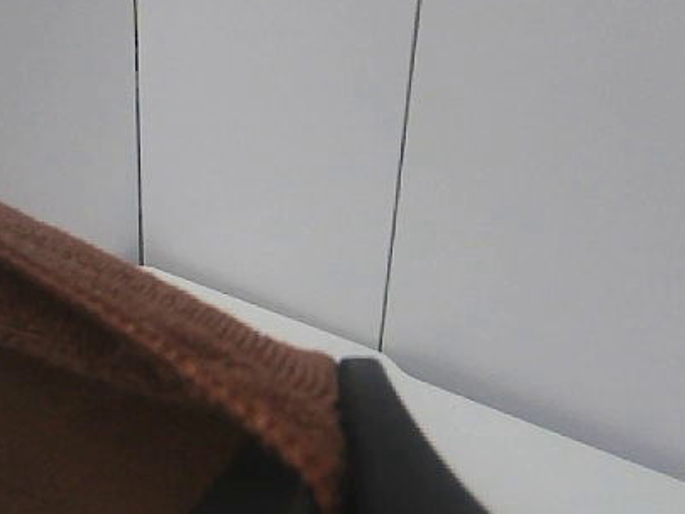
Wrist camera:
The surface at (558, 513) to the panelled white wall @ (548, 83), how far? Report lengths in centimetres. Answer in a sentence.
The real-world distance between the surface at (558, 513) and the panelled white wall @ (548, 83) is approximately 42.4 centimeters.
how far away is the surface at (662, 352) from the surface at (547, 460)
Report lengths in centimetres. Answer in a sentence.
The distance of the surface at (547, 460) from the surface at (662, 352) is about 17.9 centimeters.
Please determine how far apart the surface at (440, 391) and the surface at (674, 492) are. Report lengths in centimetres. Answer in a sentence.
The vector from the surface at (440, 391) to the surface at (674, 492) has a length of 26.8 centimeters.
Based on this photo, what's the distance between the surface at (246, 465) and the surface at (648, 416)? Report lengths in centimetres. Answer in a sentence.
Taking depth into account, the surface at (246, 465) and the surface at (648, 416) are 87.4 centimeters apart.
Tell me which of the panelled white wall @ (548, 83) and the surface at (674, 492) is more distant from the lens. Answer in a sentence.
Depth comparison of the panelled white wall @ (548, 83) and the surface at (674, 492): the farther is the surface at (674, 492).
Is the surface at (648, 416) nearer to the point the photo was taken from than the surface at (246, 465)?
no
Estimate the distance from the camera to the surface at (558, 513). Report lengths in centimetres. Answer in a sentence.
The surface at (558, 513) sits 86.8 centimeters from the camera.
